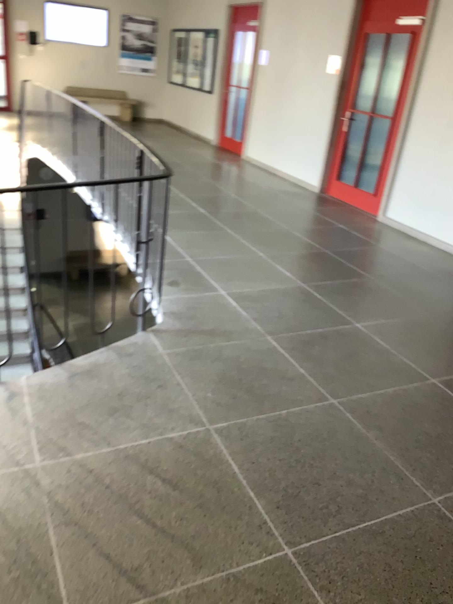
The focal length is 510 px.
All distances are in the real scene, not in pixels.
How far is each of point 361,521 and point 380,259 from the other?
321cm

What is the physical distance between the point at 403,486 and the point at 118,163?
3.37 metres

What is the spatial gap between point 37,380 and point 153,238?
3.48 feet

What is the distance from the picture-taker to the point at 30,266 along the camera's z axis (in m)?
2.33

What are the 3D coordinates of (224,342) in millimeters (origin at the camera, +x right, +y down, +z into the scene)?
(-20, 248, 3016)

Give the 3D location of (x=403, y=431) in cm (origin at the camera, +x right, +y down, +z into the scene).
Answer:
(83, 62, 241)

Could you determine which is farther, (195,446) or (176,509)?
(195,446)

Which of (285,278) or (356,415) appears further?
(285,278)

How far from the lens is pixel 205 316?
330 cm

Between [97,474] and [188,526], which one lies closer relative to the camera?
[188,526]

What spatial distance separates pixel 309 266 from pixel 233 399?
2123 millimetres

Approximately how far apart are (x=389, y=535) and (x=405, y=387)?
1.07m

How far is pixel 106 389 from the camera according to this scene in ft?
8.07

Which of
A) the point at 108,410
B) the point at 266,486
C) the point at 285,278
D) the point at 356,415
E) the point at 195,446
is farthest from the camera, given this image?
the point at 285,278

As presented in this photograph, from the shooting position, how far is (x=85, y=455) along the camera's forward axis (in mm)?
2043

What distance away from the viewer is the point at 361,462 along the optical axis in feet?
7.18

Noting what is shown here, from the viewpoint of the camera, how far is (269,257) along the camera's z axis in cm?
447

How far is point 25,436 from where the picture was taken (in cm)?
210

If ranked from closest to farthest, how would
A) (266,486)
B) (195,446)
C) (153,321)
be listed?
1. (266,486)
2. (195,446)
3. (153,321)

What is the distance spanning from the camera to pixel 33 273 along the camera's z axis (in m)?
2.34

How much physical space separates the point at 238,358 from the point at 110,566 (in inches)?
55.7

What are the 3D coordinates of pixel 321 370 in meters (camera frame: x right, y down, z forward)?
(0.52, 0.39, 2.85)

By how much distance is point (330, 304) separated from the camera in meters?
3.69
